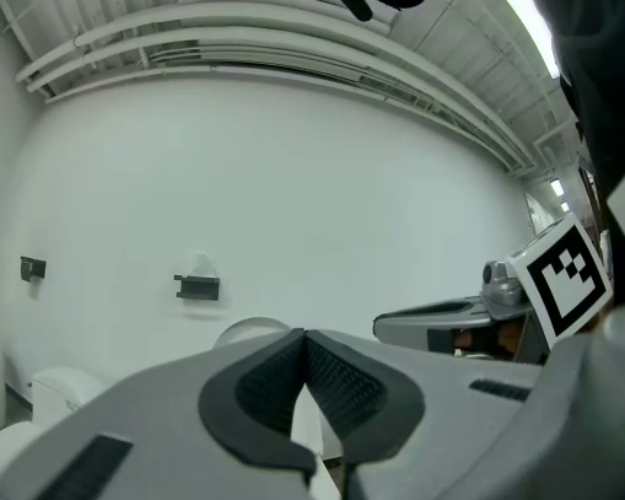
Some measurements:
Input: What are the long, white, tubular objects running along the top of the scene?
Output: Pipes
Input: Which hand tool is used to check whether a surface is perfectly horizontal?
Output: A spirit level
Input: Say which is more distant from the camera: the spot at x=472, y=243 or the spot at x=298, y=191.
Output: The spot at x=472, y=243
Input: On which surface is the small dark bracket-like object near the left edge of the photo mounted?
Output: The white wall
Input: The plain white wall at x=283, y=165 to the spot at x=472, y=243, how far?
Output: Approx. 165.5cm
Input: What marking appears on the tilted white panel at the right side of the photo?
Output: It bears a black square border enclosing a blocky black-and-white pattern.
